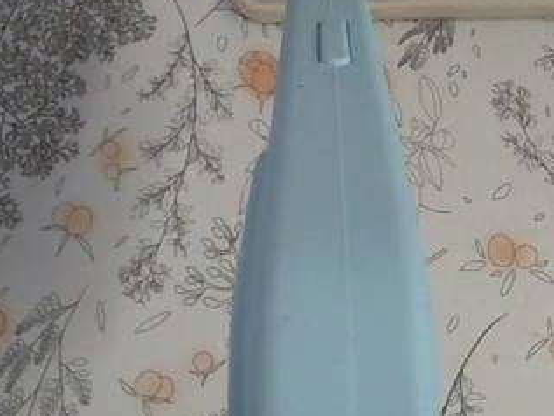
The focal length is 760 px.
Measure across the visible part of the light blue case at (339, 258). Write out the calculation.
Physical span ≈ 1.7 cm
Edges: (240, 258), (423, 258)
Span in pixels = 423 - 240 = 183 px
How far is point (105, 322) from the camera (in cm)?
27.3
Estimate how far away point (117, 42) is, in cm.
30.8
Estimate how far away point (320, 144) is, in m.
0.079
